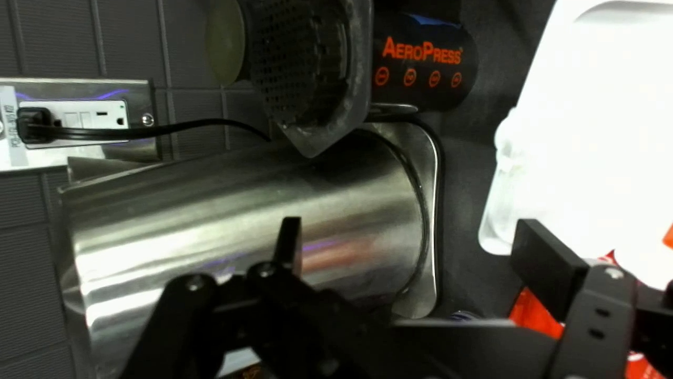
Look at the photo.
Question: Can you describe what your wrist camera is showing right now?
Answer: I see a dark counter against a grey tiled wall, with a large shiny metal cylinder and a dark AeroPress beside it. A black cord is plugged into a wall outlet, and a bright white plastic item and something red are on the other side. Parts of my black gripper show at the edge of the view.

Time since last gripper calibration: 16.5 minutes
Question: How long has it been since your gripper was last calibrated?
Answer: My gripper was last calibrated 16.5 minutes ago.

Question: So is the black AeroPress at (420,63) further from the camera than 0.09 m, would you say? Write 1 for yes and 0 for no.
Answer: 1

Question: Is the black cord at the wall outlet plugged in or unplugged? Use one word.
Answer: Plugged

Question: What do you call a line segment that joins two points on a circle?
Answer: A line segment joining two points on a circle is called a chord.

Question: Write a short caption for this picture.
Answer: AeroPress and metal cylinder on a counter

